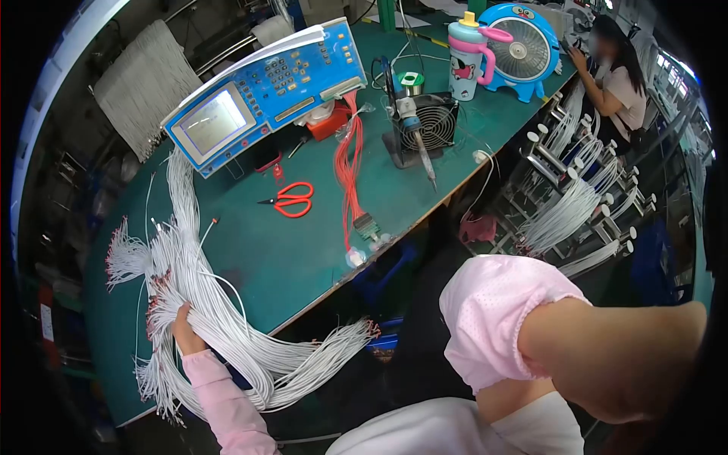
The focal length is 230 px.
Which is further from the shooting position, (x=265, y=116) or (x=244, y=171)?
(x=244, y=171)

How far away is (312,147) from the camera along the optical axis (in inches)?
20.35

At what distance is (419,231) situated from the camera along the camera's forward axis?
91.0 cm

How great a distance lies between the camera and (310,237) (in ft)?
1.381

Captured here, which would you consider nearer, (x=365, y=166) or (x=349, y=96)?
(x=349, y=96)

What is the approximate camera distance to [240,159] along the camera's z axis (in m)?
0.513

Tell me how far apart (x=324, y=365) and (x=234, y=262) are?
0.952 feet

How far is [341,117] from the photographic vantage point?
1.568 ft

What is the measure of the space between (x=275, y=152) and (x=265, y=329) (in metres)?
0.394

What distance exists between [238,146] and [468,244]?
1146mm

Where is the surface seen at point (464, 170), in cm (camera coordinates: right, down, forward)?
(20.0, -9.8, 44.3)

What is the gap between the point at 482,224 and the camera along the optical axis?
3.532 feet

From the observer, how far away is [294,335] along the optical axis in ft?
1.769

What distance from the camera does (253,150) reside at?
513mm

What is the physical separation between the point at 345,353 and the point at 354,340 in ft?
0.162

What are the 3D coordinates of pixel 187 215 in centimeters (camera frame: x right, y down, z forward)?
(-44.7, -0.7, 45.5)

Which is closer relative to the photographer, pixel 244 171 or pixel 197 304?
pixel 197 304

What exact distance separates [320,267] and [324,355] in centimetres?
21.5

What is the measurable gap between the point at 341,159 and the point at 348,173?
0.033 meters

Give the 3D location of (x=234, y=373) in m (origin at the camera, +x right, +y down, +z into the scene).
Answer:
(-0.244, 0.285, 0.306)

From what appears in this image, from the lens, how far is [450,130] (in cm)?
42.4
